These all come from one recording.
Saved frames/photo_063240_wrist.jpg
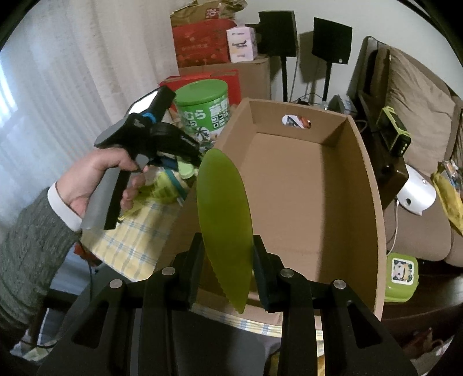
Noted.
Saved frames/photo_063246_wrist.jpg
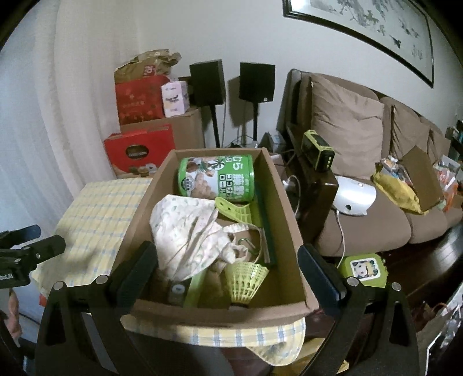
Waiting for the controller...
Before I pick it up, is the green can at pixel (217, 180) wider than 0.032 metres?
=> yes
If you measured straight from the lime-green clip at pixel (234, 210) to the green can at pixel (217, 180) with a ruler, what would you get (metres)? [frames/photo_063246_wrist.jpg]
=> 0.074
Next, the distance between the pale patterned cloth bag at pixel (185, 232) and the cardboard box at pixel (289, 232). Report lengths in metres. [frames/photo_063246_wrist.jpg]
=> 0.149
